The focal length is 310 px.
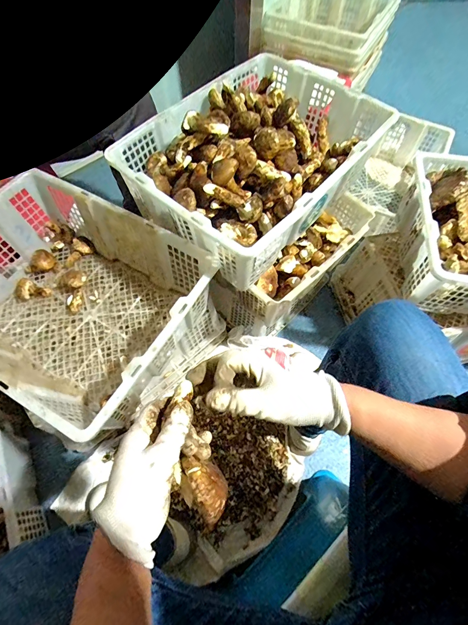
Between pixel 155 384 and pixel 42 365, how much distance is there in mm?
251

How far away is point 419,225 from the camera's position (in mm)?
663

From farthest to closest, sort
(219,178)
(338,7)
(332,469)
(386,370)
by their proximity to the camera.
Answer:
(338,7), (332,469), (219,178), (386,370)

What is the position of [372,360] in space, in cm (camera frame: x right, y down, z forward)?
(16.8, 5.8, 37.7)

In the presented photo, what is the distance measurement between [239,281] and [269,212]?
0.148m

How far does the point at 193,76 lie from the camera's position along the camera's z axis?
120.7 cm

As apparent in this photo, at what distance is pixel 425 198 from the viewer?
2.099ft

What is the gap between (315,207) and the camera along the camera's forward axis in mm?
616

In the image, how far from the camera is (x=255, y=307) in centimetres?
72.0

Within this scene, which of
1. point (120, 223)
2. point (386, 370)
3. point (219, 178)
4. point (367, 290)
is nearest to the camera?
point (386, 370)

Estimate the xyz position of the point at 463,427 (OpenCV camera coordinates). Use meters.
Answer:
(0.213, 0.107, 0.288)

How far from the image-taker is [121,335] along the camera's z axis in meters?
0.653

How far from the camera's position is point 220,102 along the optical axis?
64.3 centimetres

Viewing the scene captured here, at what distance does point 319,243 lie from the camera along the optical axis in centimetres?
72.5

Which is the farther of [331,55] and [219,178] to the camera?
[331,55]

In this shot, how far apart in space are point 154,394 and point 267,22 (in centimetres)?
135.8

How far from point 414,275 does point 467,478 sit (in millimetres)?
483

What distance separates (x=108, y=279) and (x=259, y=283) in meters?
0.351

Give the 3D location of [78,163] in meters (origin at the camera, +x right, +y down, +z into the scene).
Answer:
(-0.572, -0.549, 1.141)

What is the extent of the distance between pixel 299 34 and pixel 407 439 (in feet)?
4.537

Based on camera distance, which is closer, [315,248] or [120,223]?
[120,223]

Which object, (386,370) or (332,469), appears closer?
(386,370)

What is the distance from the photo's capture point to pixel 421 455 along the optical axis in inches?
11.43
